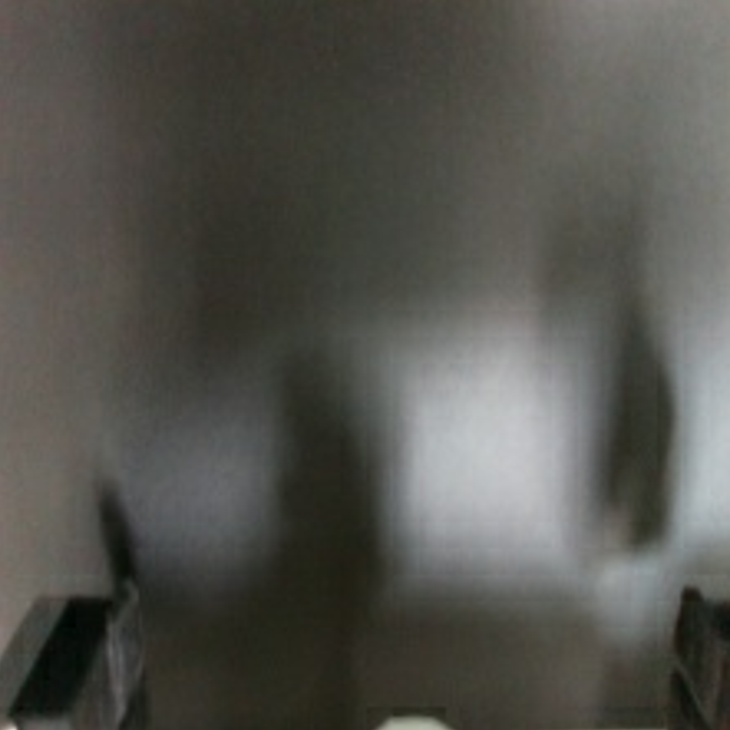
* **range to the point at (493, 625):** 9.7 centimetres
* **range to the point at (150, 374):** 7.8 centimetres
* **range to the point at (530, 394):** 8.4 centimetres
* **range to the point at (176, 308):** 7.6 centimetres
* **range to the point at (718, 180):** 7.7 centimetres
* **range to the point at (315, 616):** 9.3 centimetres
